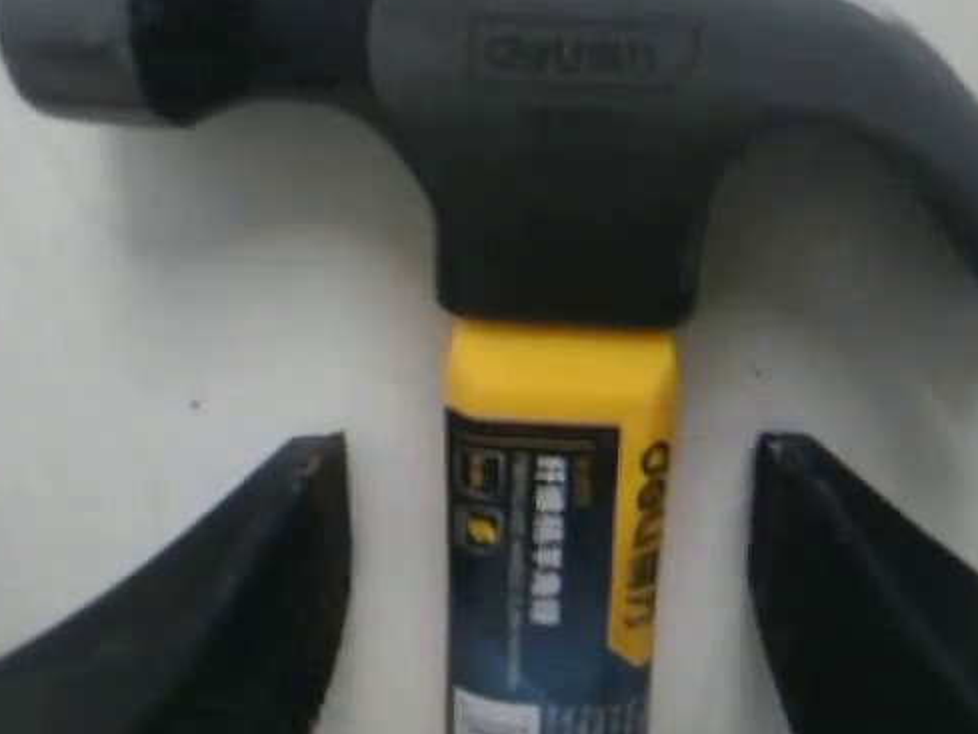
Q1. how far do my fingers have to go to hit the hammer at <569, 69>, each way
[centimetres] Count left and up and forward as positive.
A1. -0.1, +5.6, -1.4

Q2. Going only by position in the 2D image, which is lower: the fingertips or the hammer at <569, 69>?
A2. the fingertips

